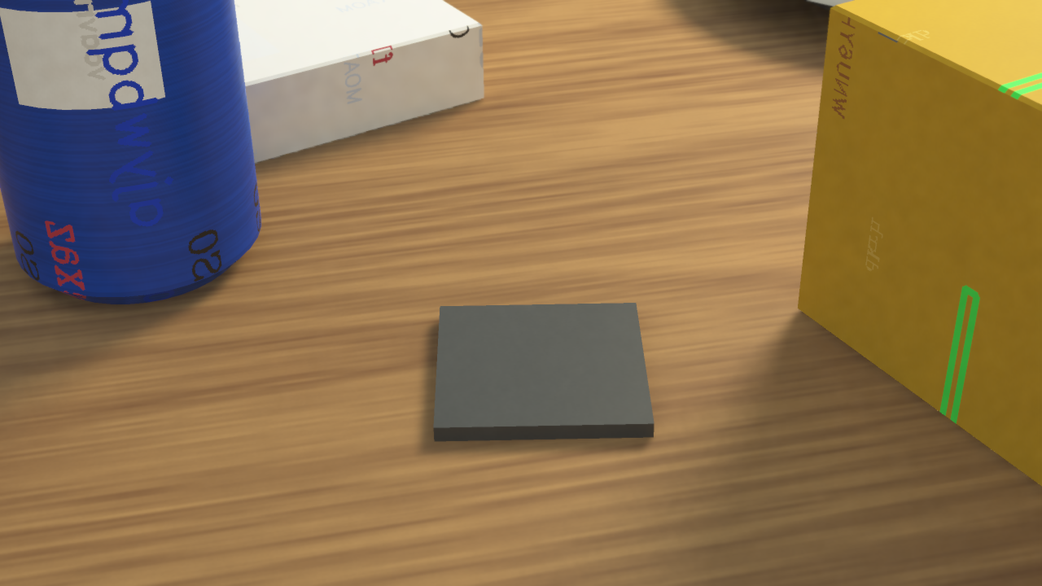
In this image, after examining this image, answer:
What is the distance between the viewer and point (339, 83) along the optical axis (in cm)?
43.1

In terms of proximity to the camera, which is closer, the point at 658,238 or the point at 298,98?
the point at 658,238

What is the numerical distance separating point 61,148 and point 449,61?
14.4 cm

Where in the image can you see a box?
[352,67]

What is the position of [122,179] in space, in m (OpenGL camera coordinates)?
(-0.092, 0.026, -0.342)

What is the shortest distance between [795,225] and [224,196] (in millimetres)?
150

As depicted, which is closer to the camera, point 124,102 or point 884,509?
point 884,509

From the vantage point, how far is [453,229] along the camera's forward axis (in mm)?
396

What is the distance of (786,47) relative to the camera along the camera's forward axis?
1.622 feet

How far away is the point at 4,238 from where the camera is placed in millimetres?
394

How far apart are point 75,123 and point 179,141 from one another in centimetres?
2.4

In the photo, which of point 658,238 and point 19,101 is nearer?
point 19,101

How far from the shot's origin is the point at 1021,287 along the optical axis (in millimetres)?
293

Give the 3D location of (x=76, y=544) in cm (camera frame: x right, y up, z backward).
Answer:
(-8.8, -5.0, -29.4)

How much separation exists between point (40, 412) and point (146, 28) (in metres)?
0.089

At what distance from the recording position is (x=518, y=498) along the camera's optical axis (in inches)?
11.97

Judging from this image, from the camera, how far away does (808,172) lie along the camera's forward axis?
421 mm

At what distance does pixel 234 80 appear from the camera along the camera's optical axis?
0.355 m
